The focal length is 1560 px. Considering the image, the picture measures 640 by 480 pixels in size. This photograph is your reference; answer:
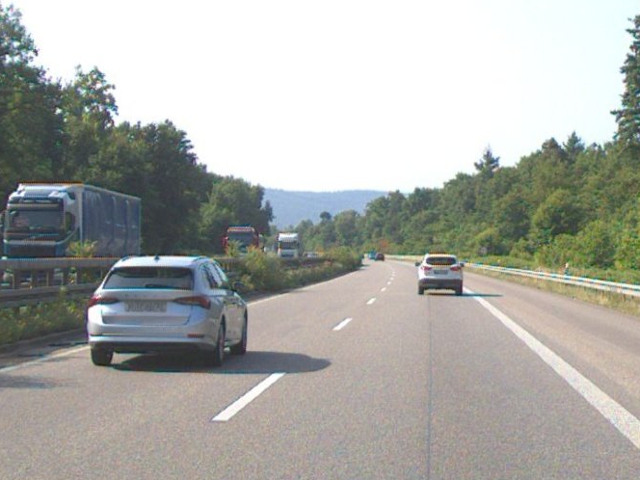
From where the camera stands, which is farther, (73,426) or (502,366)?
(502,366)

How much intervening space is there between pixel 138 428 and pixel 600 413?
15.5ft

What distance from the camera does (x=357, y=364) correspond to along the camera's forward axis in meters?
22.6

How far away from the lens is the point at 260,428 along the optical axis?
46.6ft

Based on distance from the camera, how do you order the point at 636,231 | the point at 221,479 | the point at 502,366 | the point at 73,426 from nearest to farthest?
the point at 221,479 → the point at 73,426 → the point at 502,366 → the point at 636,231

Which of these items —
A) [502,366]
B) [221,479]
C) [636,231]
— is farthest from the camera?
[636,231]

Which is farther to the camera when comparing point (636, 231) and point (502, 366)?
point (636, 231)

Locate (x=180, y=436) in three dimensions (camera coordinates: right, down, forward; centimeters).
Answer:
(-118, 160, 1352)

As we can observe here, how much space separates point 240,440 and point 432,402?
4.04 metres

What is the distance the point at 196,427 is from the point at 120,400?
110 inches

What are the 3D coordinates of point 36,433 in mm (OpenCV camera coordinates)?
(-2432, 1594, 13723)

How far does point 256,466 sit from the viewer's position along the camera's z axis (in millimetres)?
11612

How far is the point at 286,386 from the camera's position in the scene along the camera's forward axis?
18.7 m

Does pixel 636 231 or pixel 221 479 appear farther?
pixel 636 231

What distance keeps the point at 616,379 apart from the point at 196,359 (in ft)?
17.7

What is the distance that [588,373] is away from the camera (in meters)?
21.2

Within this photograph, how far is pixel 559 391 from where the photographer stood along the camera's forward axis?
18.3m

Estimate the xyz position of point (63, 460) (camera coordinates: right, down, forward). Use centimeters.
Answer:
(-192, 158, 1198)

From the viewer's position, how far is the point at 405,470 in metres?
11.3

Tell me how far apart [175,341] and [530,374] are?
194 inches

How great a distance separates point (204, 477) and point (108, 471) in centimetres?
75

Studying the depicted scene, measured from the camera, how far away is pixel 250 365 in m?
22.3

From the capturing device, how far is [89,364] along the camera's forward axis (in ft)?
67.0
